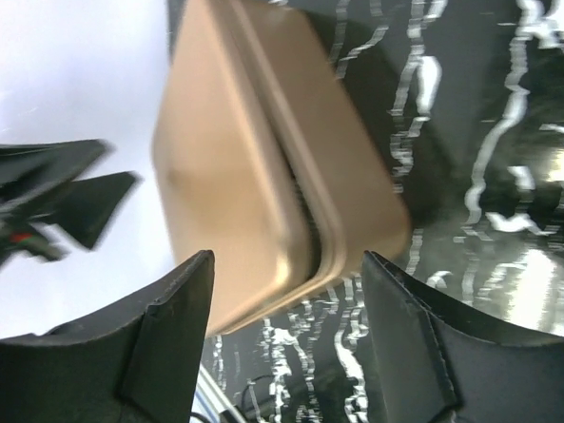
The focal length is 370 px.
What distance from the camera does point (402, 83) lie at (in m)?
0.194

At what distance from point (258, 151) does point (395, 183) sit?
0.082 m

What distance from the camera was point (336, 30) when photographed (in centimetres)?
22.6

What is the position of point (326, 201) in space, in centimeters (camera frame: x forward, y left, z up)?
(17.3, -2.1, 0.4)

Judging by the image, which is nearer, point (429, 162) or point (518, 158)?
point (518, 158)

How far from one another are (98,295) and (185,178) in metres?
0.367

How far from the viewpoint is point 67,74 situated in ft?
1.435

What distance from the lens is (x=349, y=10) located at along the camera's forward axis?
0.705 ft

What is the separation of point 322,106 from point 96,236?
0.234m

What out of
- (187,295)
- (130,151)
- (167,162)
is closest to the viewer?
(187,295)

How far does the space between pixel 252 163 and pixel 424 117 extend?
3.56 inches

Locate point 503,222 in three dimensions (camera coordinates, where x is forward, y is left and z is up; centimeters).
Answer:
(16.3, -9.9, -0.5)

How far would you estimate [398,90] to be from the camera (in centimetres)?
19.7

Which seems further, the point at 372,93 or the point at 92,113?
the point at 92,113

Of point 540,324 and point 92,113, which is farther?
point 92,113

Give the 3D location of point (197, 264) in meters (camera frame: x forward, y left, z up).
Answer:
(0.126, 0.028, -0.018)

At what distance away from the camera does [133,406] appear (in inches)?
2.91

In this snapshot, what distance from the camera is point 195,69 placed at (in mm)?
227

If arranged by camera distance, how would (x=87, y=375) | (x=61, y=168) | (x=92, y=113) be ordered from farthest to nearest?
(x=92, y=113)
(x=61, y=168)
(x=87, y=375)

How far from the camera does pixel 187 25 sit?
0.749ft

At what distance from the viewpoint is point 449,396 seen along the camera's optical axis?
0.217 ft

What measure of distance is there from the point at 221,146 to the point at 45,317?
1.481ft

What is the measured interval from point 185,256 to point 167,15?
299mm
